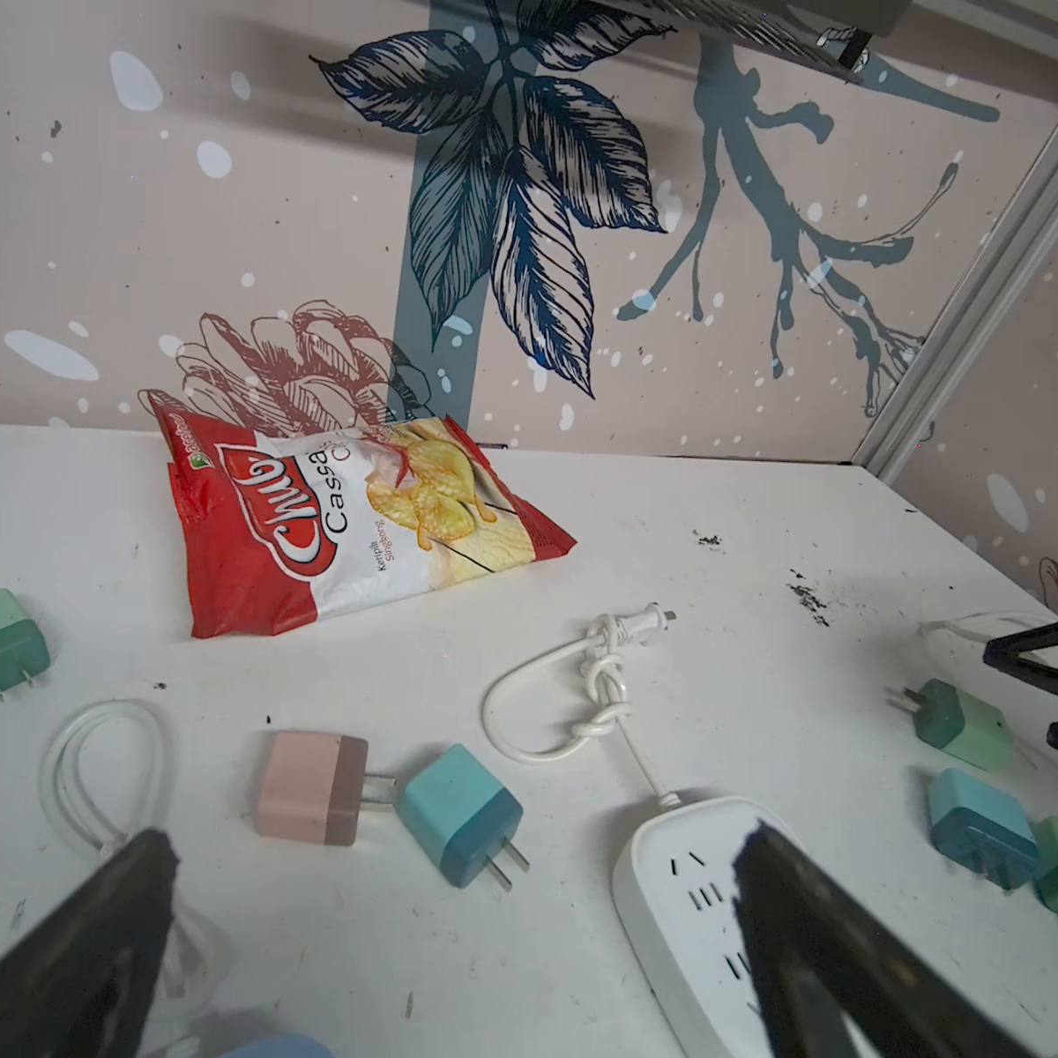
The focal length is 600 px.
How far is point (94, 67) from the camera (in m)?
0.399
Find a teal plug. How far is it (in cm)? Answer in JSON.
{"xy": [458, 809], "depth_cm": 27.6}
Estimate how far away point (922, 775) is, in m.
0.381
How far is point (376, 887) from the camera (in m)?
0.268
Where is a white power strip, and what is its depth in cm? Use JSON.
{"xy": [676, 887], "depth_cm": 26.4}
